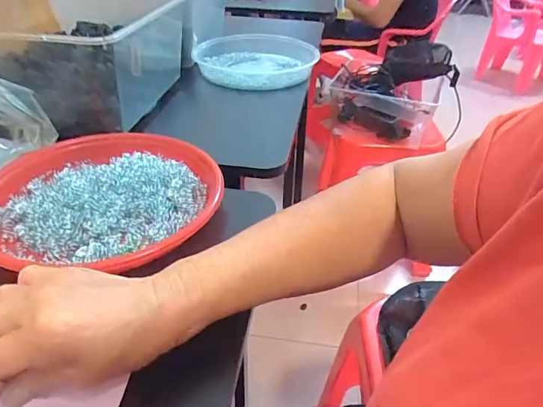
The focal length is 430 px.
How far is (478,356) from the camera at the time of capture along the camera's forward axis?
0.21 meters

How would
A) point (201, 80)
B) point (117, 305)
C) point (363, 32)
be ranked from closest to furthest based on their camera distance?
point (117, 305), point (201, 80), point (363, 32)

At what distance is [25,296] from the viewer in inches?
10.63

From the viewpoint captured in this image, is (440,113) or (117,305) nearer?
(117,305)

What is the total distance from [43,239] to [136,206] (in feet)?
0.28

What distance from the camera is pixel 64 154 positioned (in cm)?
50.9

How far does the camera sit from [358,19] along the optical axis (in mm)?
2168

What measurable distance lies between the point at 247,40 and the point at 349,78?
0.50 meters

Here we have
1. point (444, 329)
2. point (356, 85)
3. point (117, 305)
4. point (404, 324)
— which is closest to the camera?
point (444, 329)

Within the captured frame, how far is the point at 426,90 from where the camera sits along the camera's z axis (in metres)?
1.35

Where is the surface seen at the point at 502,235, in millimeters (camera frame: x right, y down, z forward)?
(123, 17, 223)

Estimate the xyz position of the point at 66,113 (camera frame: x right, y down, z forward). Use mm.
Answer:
(-274, -121, 574)

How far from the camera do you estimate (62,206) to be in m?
0.42

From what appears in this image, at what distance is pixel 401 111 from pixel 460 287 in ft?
3.48

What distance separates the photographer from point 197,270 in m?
0.30

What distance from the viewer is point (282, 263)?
1.043ft

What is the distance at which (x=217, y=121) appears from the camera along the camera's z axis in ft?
2.73

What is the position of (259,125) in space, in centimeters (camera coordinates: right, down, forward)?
(-2.4, -16.0, 87.5)

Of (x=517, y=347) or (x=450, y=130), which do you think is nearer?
(x=517, y=347)

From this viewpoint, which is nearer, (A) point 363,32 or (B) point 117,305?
(B) point 117,305

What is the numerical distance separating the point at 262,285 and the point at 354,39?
217.7 cm

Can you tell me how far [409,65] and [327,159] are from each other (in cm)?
36.8

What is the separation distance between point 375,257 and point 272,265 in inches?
3.61
